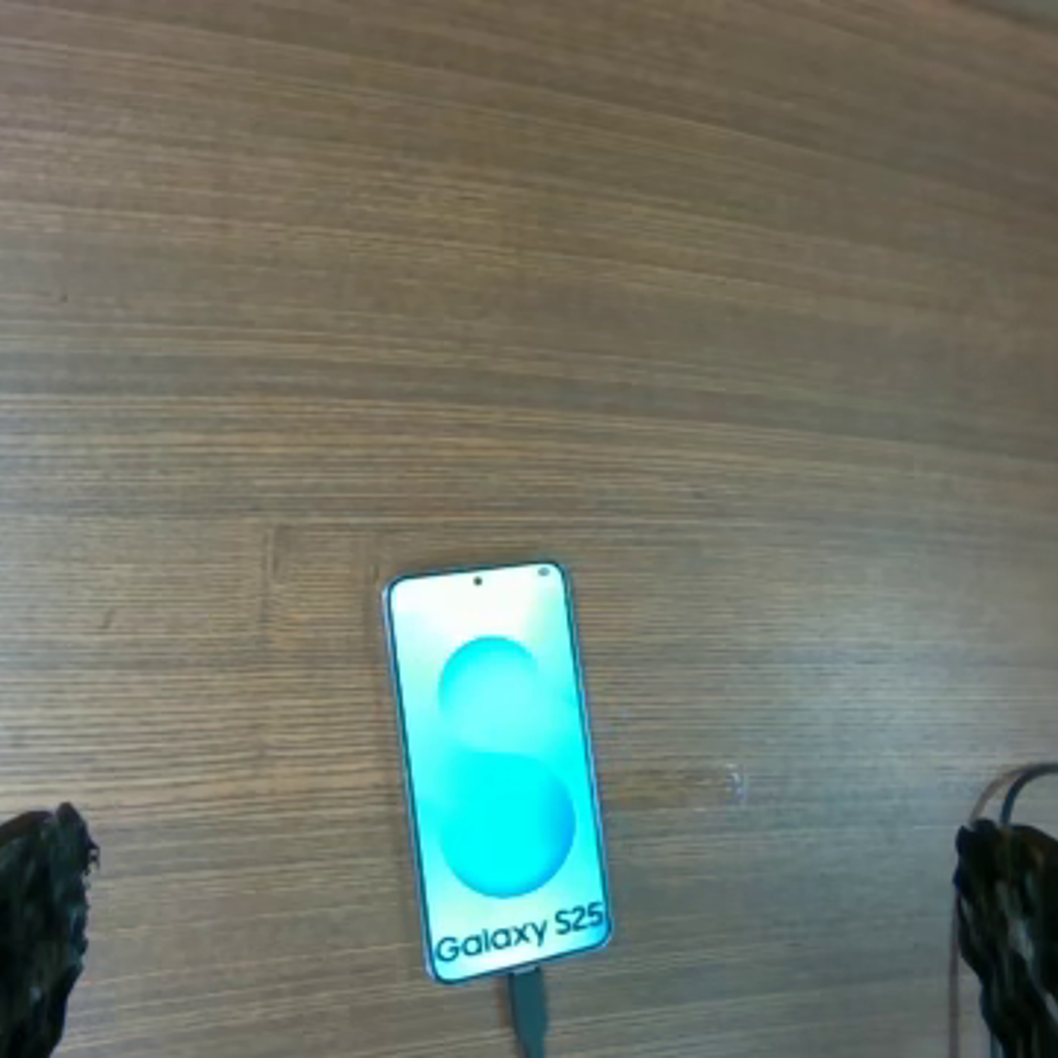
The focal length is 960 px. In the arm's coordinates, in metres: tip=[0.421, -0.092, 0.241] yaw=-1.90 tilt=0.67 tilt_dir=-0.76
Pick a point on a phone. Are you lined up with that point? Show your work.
Phone: pixel (483, 630)
Where the gripper would land if lowered vertically: (307, 726)
Gap right in the picture ≈ 0.061 m
Gap up in the picture ≈ 0.035 m
Picture right, in the arm's axes = (cos(yaw), sin(yaw)) = (cos(-1.90), sin(-1.90)) = (-0.323, -0.946)
Picture up, in the arm's axes = (-sin(yaw), cos(yaw)) = (0.946, -0.323)
Move = gap right × picture right + gap up × picture up = 0.061 × (-0.323, -0.946) + 0.035 × (0.946, -0.323) = (0.013, -0.069) m
New position = tip + move = (0.421, -0.092) + (0.013, -0.069) = (0.434, -0.161) m
Length of the move = √(0.013² + (-0.069)²) = 0.070 m
Lined up (within 0.02 m)? 0.070 ≥ 0.02, so no
